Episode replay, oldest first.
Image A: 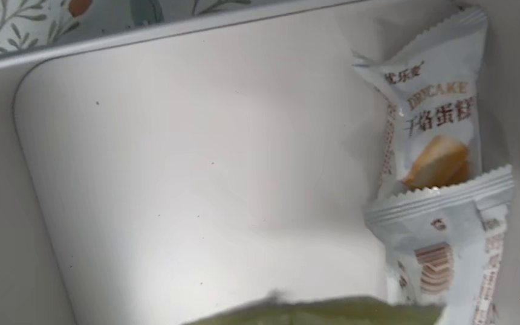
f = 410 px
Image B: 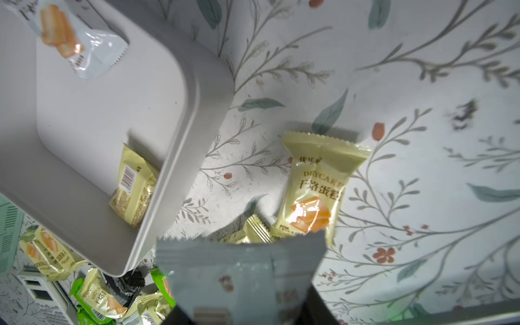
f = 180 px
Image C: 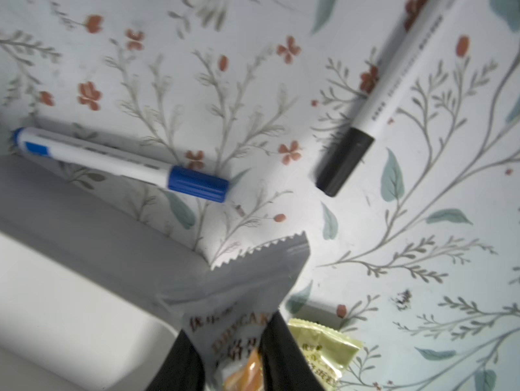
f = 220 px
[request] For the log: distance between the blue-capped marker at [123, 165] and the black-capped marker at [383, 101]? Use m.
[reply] 0.155
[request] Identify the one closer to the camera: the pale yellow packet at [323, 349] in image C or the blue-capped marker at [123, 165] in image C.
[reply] blue-capped marker
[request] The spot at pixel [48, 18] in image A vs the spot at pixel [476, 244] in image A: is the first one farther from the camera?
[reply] yep
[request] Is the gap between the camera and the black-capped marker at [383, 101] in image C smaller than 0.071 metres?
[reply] nope
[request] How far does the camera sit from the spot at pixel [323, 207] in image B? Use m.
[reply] 0.130
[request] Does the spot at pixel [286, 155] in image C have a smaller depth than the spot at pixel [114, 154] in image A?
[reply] yep
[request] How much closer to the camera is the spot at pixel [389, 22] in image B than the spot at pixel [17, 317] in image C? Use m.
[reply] 0.073
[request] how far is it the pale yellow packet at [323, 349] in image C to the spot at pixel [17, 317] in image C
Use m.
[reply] 0.266
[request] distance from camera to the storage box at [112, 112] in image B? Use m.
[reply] 0.169
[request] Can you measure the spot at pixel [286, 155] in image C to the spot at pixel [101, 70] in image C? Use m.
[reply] 0.129
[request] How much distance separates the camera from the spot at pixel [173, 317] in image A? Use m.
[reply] 0.187
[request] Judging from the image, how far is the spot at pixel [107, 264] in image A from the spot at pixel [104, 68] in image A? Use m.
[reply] 0.076
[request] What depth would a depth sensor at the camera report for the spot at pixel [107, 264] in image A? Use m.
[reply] 0.182
